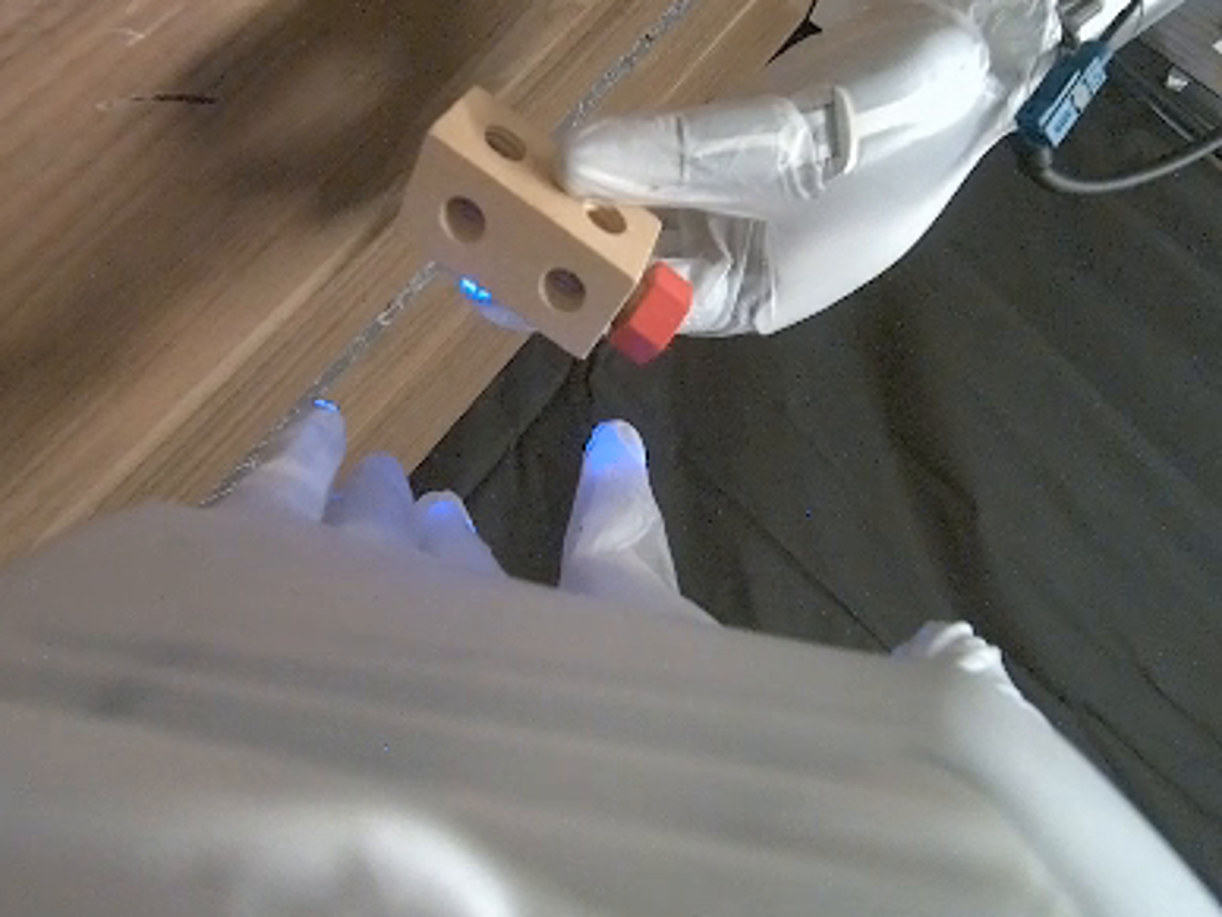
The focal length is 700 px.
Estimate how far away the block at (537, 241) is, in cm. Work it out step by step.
Real span ≈ 6.6 cm
Edge pixels: (419, 151), (622, 306)
Apparent span = √((622 − 419)² + (306 − 151)²) = 255 px
Depth = focal length × real span ÷ apparent span = 700 × 6.6 ÷ 255 = 18.1 cm
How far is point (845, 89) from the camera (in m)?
0.210
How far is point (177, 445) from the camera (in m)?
0.309
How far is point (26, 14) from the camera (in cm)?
15.8
